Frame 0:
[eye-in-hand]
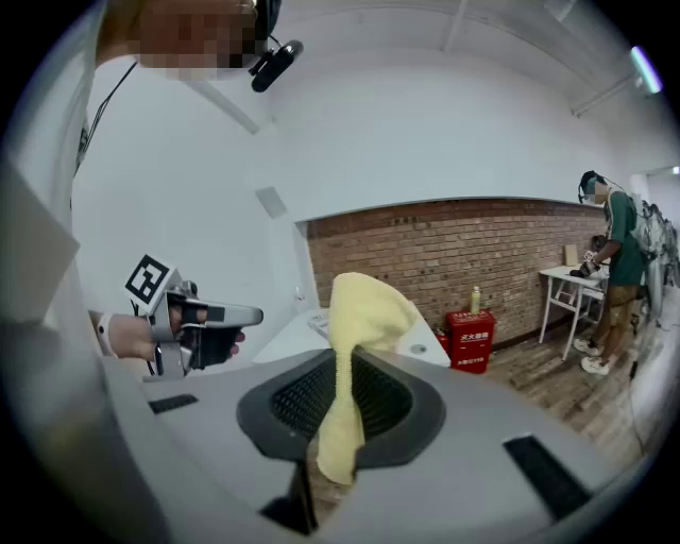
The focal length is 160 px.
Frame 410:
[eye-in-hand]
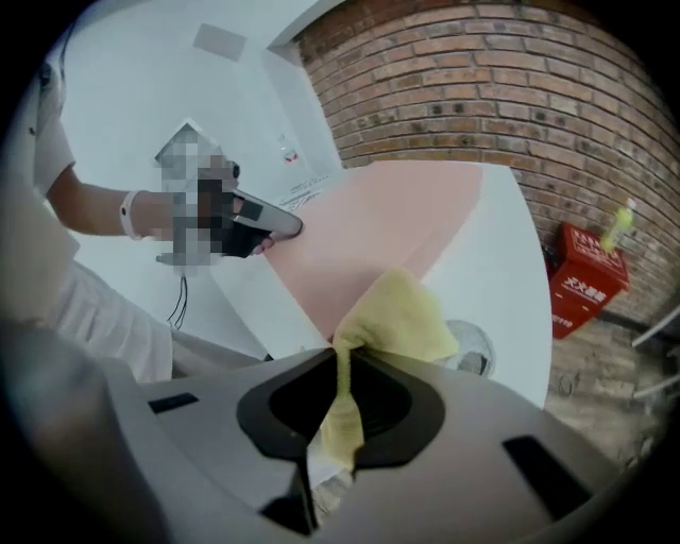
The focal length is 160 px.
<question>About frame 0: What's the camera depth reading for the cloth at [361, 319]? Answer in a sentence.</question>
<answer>The distance between the lens and the cloth at [361, 319] is 11.4cm.</answer>
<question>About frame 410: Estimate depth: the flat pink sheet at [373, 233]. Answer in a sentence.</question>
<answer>The camera's distance to the flat pink sheet at [373, 233] comes out to 15.1cm.</answer>
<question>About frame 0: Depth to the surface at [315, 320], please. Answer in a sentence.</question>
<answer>The surface at [315, 320] is at a depth of 87.3cm.</answer>
